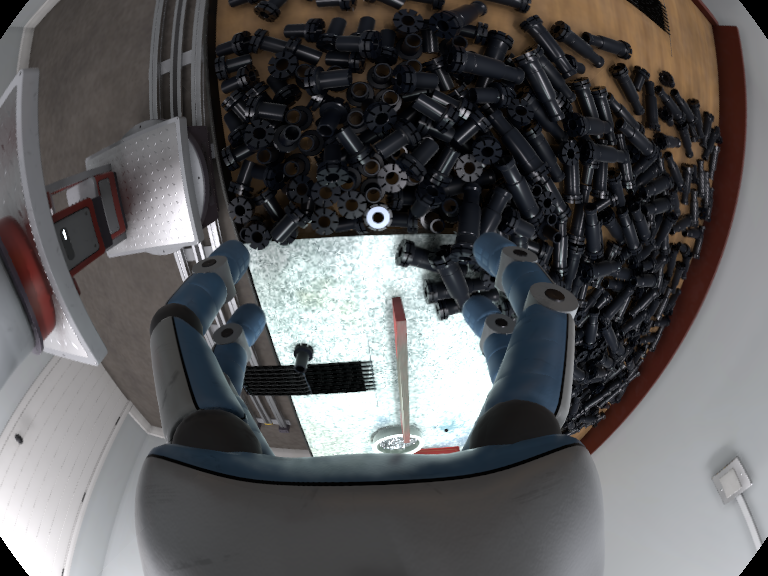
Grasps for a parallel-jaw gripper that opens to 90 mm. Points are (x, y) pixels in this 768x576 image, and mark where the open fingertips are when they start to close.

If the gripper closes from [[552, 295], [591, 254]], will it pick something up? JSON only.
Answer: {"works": false, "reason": "finger_hits_object"}

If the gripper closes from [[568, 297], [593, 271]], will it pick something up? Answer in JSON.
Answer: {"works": false, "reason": "finger_hits_object"}

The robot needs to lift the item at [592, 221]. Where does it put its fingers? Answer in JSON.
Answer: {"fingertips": [[572, 267], [605, 235]]}

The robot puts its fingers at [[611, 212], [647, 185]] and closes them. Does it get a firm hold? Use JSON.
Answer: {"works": false, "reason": "slips"}

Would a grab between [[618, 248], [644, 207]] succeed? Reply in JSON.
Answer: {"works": false, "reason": "blocked"}

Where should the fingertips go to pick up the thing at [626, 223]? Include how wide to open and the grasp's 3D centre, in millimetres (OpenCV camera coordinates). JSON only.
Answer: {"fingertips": [[617, 248], [652, 219]], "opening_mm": 83, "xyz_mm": [337, -73, 254]}

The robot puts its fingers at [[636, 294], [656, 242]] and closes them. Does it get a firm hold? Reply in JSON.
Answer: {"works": true}

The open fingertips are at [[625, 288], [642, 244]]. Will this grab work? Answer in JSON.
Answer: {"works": false, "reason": "blocked"}

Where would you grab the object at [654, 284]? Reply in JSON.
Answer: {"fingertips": [[638, 289], [654, 247]]}

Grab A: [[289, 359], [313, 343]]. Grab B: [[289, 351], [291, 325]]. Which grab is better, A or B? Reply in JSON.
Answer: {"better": "A", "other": "slips"}

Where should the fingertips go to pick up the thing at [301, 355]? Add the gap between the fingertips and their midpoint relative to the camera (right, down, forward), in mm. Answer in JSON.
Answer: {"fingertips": [[281, 351], [325, 352]], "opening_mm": 54, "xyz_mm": [-94, 75, 305]}

